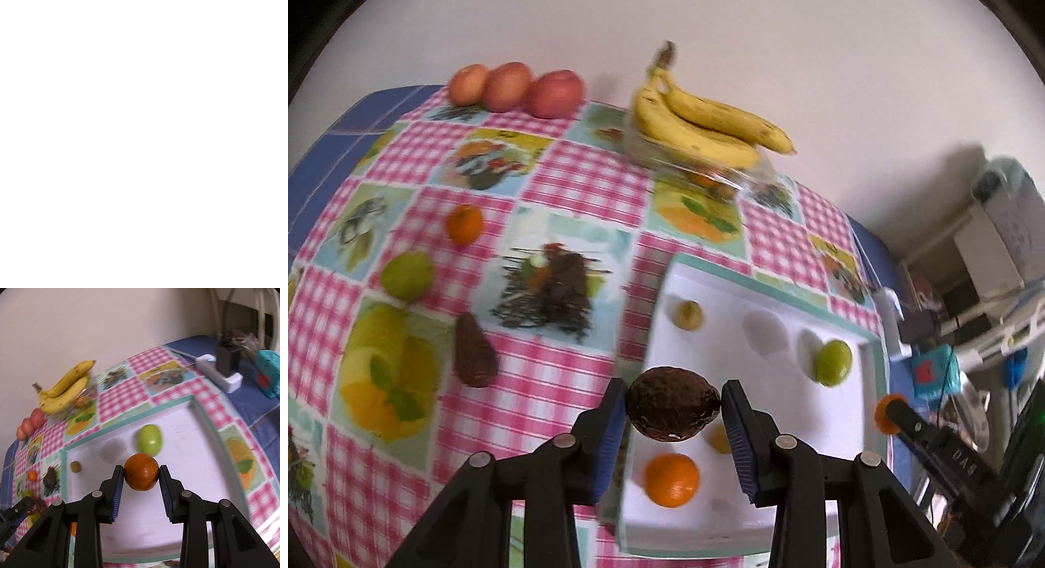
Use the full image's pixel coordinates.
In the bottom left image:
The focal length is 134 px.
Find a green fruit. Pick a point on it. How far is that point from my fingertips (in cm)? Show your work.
Where the fingertips would meet: pixel (141, 471), depth ≈ 12.9 cm
Green fruit: pixel (151, 440), depth ≈ 19.0 cm
Ahead = object depth - fingertip depth = 19.0 - 12.9 = 6.1 cm
Right of the fingertips ≈ 1.5 cm
Down from the fingertips ≈ -2.9 cm
Distance = √(ahead² + right² + down²) = √(6.1² + 1.5² + (-2.9)²) = 6.9 cm
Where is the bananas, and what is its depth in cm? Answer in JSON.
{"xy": [64, 387], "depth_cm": 32.1}
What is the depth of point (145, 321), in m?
0.317
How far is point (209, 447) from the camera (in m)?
0.188
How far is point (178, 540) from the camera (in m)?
0.138
